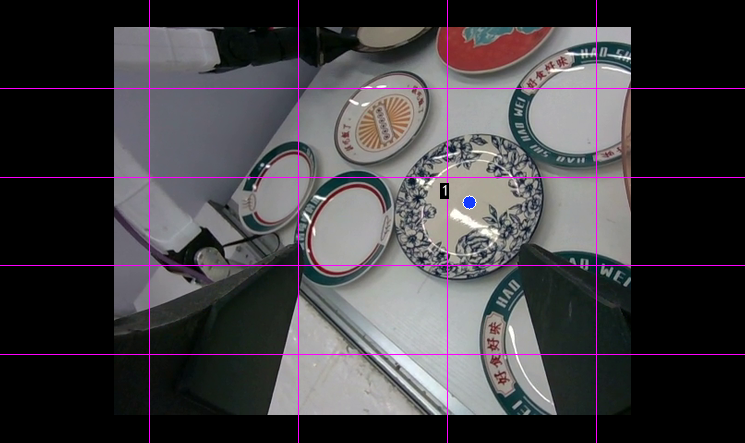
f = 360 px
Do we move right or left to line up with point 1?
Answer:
Right
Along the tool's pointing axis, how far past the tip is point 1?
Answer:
25.3 cm
